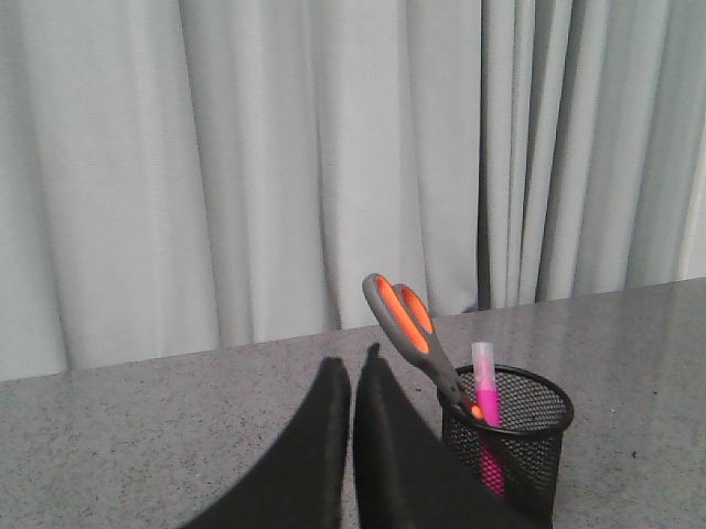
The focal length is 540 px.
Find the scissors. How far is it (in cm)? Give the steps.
Position in the image: (403, 316)
Endpoints: (378, 274), (456, 404)
Size in the image = sqrt((456 - 378)^2 + (404 - 274)^2) = 152 px
Actual size ≈ 10.1 cm
Depth = focal length * actual size / size in the image = 540 * 10.1 / 152 = 35.9 cm
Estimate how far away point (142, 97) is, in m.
0.524
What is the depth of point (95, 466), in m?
0.434
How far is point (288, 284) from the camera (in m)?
0.643
